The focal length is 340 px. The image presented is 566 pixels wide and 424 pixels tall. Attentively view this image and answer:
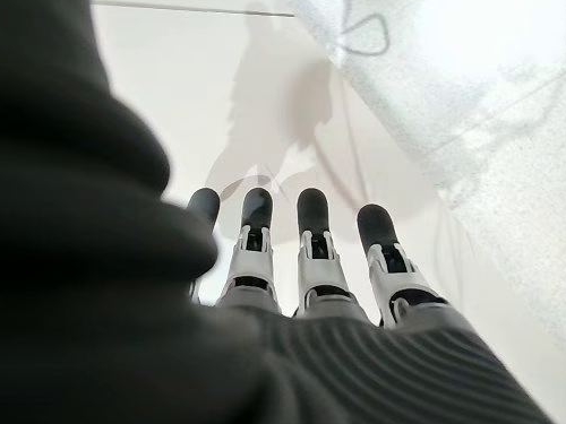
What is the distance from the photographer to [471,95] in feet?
1.60

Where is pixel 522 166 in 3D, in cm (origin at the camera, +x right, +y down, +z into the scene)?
(33.7, -6.5, 50.7)

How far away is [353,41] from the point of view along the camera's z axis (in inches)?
19.43

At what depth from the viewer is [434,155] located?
52.9 cm

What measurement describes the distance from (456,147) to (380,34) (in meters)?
0.20

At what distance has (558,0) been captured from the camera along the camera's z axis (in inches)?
16.76

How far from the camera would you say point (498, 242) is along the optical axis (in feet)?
1.81

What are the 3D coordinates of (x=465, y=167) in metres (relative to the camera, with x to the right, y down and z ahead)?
(0.269, -0.067, 0.525)

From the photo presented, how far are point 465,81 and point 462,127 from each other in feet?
0.20

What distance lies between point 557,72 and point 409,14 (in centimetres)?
20.3

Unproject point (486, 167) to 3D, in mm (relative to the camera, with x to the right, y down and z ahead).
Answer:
(294, -66, 519)

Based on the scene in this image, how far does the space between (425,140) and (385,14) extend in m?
0.19

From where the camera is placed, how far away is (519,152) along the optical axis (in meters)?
0.50

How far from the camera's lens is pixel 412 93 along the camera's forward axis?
0.50 meters

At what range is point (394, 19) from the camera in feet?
1.55

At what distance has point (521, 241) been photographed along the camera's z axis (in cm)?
54.2

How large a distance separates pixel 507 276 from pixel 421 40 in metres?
0.38

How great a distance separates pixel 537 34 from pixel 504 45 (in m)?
0.04
